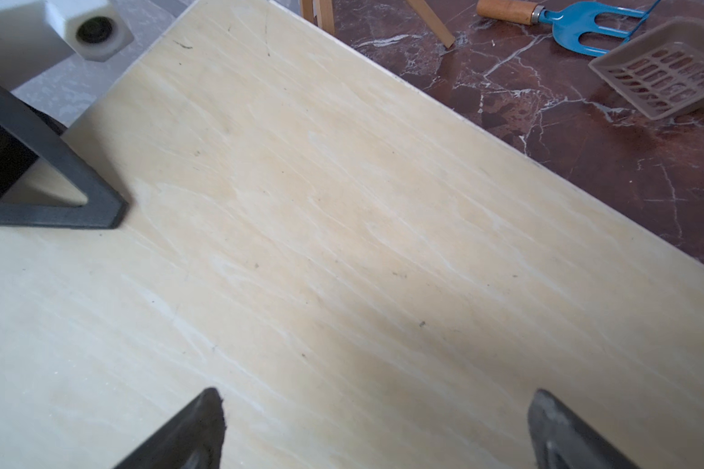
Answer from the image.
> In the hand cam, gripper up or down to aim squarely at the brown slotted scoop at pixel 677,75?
Up, in the image.
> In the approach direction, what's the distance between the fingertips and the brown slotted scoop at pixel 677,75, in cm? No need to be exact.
26 centimeters more.
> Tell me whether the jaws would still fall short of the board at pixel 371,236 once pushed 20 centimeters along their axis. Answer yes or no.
no
